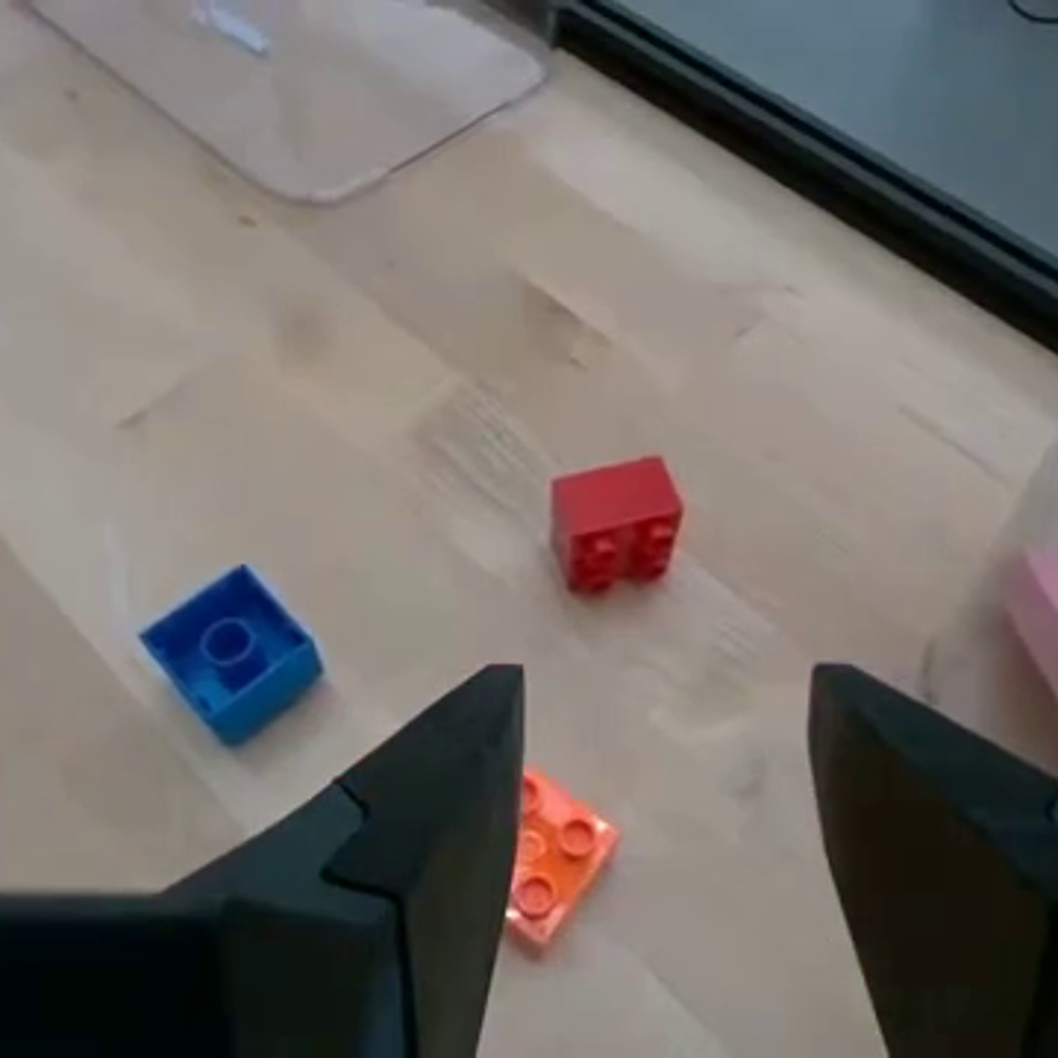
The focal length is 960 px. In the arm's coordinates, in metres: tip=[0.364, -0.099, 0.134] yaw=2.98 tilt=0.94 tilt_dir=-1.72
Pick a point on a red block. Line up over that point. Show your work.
Red block: at (615, 524)
Spot straight below the gripper: (630, 934)
Error right in the image ~ -0.003 m
Error up in the image ~ 0.097 m
Image right, in the arm's axes = (cos(yaw), sin(yaw)) = (cos(2.98), sin(2.98)) = (-0.987, 0.161)
Image up, in the arm's axes = (-sin(yaw), cos(yaw)) = (-0.161, -0.987)
Move = error right * image right + error up * image up = -0.003 * (-0.987, 0.161) + 0.097 * (-0.161, -0.987) = (-0.013, -0.096) m
Target = tip + move = (0.364, -0.099) + (-0.013, -0.096) = (0.351, -0.195) m
Distance to move = sqrt((-0.013)**2 + (-0.096)**2) = 0.097 m
Lined up before the move (within 0.02 m)? 0.097 >= 0.02, so no
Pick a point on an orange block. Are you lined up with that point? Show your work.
Orange block: at (551, 856)
Spot straight below the gripper: (630, 934)
Error right in the image ~ -0.018 m
Error up in the image ~ 0.013 m
Image right, in the arm's axes = (cos(yaw), sin(yaw)) = (cos(2.98), sin(2.98)) = (-0.987, 0.161)
Image up, in the arm's axes = (-sin(yaw), cos(yaw)) = (-0.161, -0.987)
Move = error right * image right + error up * image up = -0.018 * (-0.987, 0.161) + 0.013 * (-0.161, -0.987) = (0.016, -0.016) m
Target = tip + move = (0.364, -0.099) + (0.016, -0.016) = (0.380, -0.115) m
Distance to move = sqrt(0.016**2 + (-0.016)**2) = 0.023 m
Lined up (within 0.02 m)? 0.023 >= 0.02, so no
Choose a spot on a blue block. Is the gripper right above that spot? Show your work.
Blue block: at (233, 648)
Spot straight below the gripper: (630, 934)
Error right in the image ~ -0.103 m
Error up in the image ~ 0.065 m
Image right, in the arm's axes = (cos(yaw), sin(yaw)) = (cos(2.98), sin(2.98)) = (-0.987, 0.161)
Image up, in the arm's axes = (-sin(yaw), cos(yaw)) = (-0.161, -0.987)
Move = error right * image right + error up * image up = -0.103 * (-0.987, 0.161) + 0.065 * (-0.161, -0.987) = (0.091, -0.081) m
Target = tip + move = (0.364, -0.099) + (0.091, -0.081) = (0.455, -0.180) m
Distance to move = sqrt(0.091**2 + (-0.081)**2) = 0.122 m
Lined up (within 0.02 m)? 0.122 >= 0.02, so no
